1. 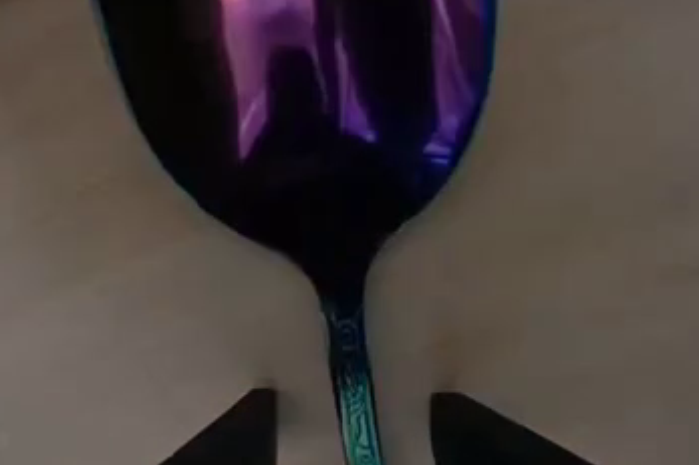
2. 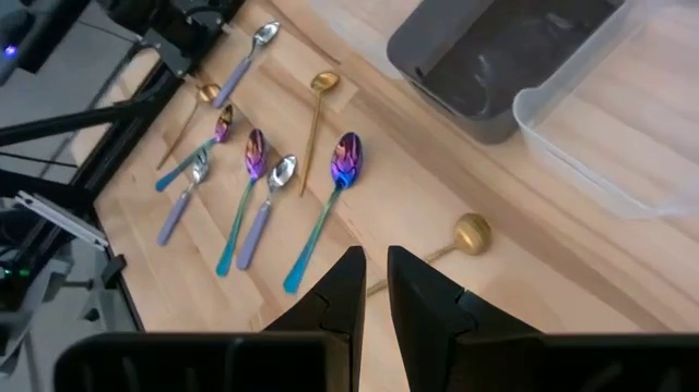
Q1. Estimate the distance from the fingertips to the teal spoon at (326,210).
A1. Approximately 32.1 centimeters.

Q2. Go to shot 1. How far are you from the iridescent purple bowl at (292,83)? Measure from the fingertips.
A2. 5.7 centimeters in a straight line.

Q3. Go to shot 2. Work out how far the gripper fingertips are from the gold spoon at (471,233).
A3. Approximately 24.9 centimeters.

